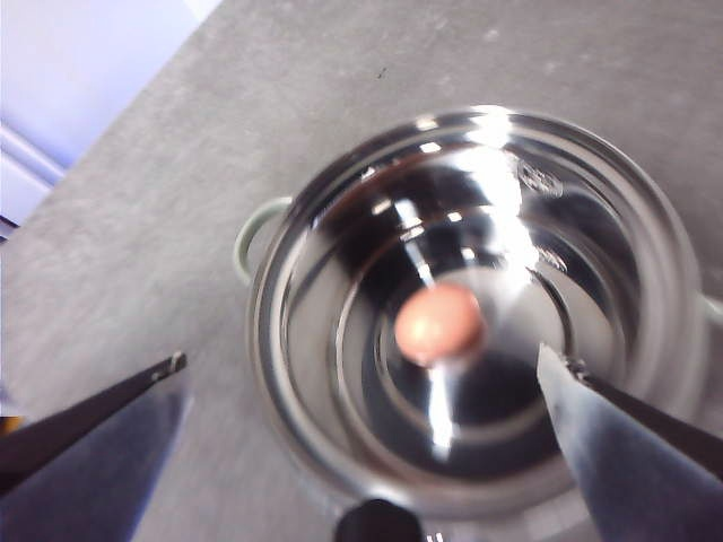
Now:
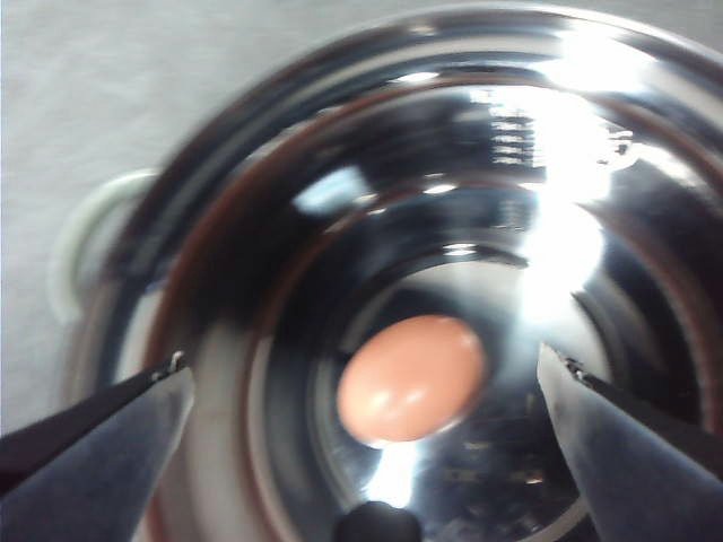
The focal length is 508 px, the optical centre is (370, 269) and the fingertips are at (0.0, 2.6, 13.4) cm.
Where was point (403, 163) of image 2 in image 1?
[432, 199]
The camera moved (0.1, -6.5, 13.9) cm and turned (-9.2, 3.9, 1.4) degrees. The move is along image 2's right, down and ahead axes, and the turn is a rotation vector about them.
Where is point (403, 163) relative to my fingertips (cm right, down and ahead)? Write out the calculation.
In image 1: (432, 199)
Lens distortion: small
Corrected for the turn = (432, 199) rotated by (9.2, -3.9, -1.4) degrees = (396, 113)
Parallax in y = 113 − 163 = -50 px
Pixels from centre = 113 − 269 = -156 px
Depth = (focal length × move down − pixels from centre × move ahead) / parallax = (508 × (-6.5) − (-156) × 13.9) / (-50) = (-3302 − (-2168.4)) / (-50) = -1133.6 / (-50) = 22.7 cm
Right of the camera = (x − centre x) × depth / focal length = (403 − 370) × 22.7 / 508 = 1.5 cm
Down from the camera = (y − centre y) × depth / focal length = (163 − 269) × 22.7 / 508 = -4.7 cm
From the fingertips = (right, down, depth) − fingertips = (1.5, -4.7, 22.7) − (0.0, 2.6, 13.4) = (1.5, -7.3, 9.3) cm
Would the fingertips close on that exact spot? no
